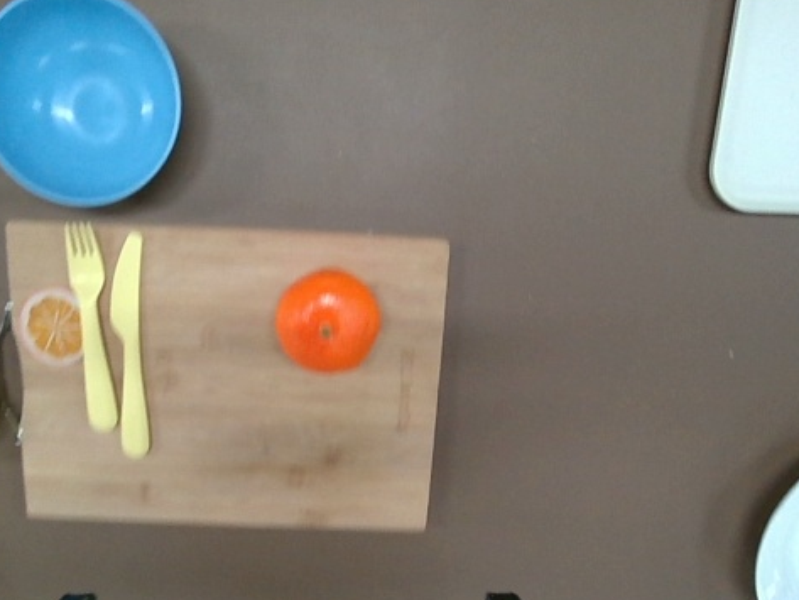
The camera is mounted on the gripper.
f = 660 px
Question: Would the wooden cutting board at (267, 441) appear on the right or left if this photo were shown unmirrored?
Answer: left

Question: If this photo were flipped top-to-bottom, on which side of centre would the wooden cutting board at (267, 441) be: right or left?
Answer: left

